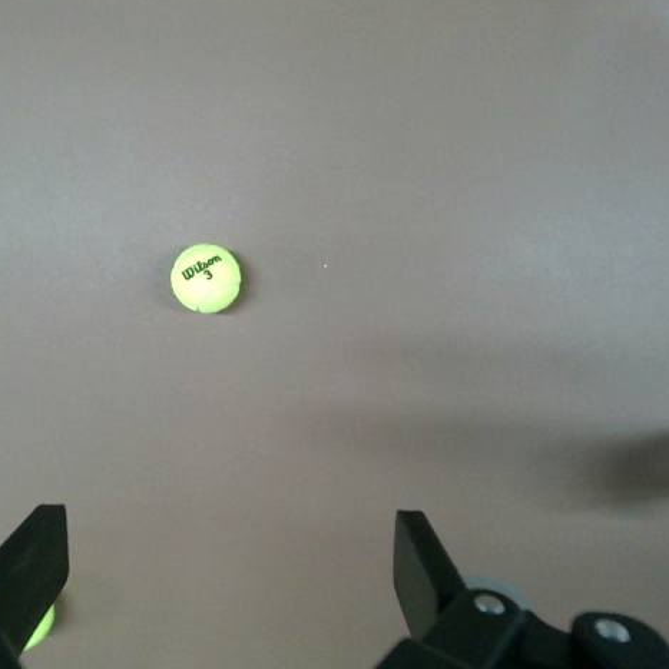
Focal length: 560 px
What translation, sideways and vertical only, points the jaws at the tennis ball at column 207, row 268?

Left: 4.7 centimetres; up: 8.9 centimetres

